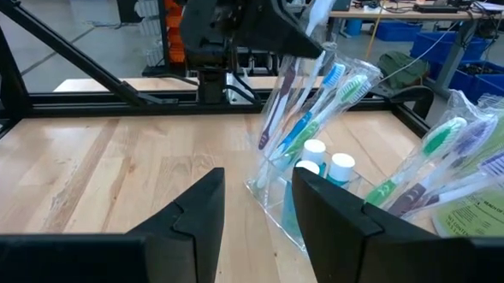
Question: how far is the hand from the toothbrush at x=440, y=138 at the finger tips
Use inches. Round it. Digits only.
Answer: 5

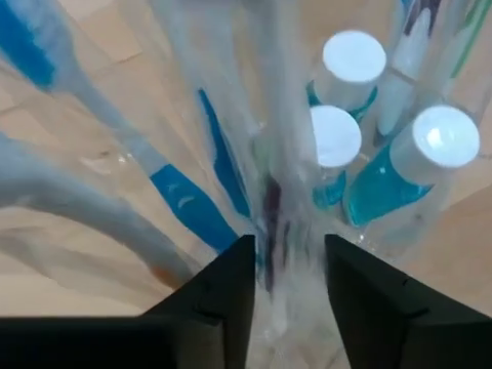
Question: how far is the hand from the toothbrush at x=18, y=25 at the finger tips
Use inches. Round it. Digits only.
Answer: 10

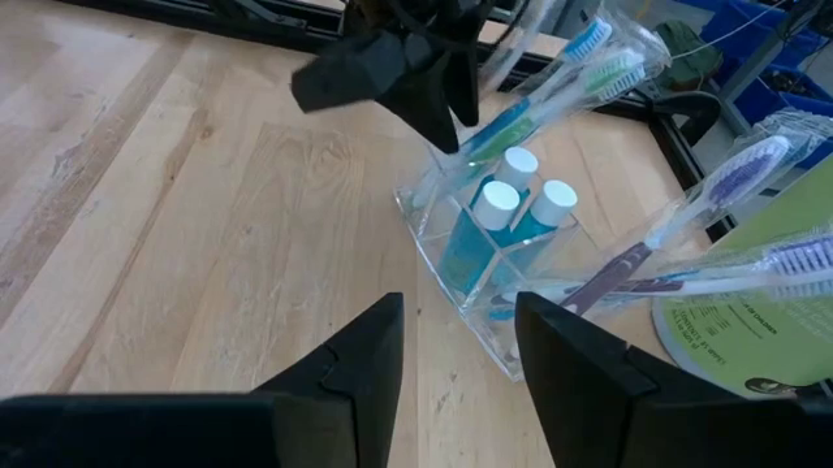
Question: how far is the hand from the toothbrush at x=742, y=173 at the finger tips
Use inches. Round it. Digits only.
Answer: 5

